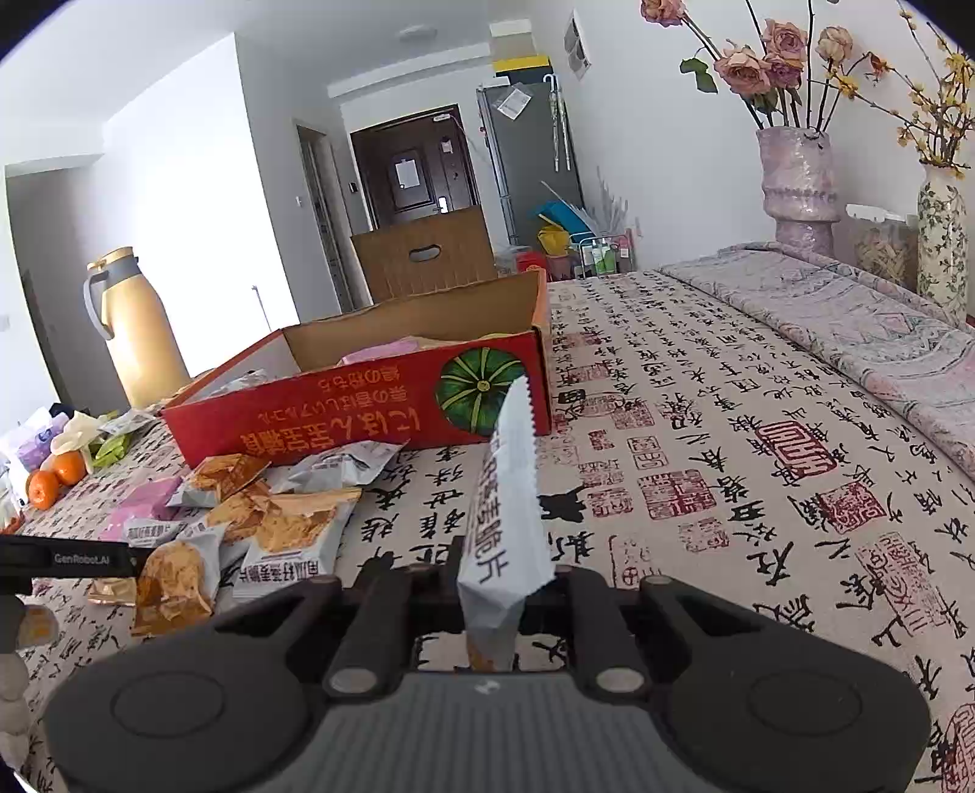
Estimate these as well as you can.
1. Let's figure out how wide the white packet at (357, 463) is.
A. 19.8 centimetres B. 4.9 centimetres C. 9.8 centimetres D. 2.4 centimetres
D
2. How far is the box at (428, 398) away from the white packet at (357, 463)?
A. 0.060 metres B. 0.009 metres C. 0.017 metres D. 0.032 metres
A
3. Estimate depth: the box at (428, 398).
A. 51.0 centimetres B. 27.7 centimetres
B
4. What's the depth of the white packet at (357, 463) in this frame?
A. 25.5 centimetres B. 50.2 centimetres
A
